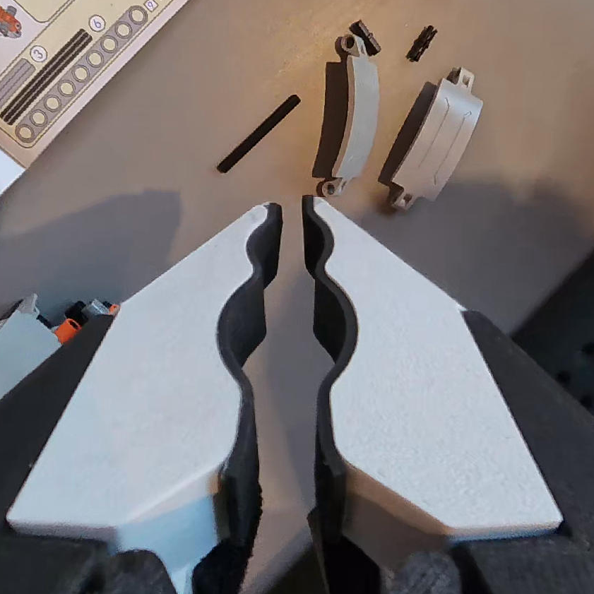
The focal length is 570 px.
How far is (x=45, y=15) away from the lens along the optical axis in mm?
211

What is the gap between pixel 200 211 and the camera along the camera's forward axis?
25.5cm

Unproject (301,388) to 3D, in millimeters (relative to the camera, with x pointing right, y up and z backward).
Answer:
(3, -44, -294)

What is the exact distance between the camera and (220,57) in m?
0.236

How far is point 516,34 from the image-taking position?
261mm

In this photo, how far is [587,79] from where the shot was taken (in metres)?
0.277

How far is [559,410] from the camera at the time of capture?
0.260ft

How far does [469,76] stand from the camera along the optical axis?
25.6 cm

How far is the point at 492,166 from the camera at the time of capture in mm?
280

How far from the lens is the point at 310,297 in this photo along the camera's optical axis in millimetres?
280
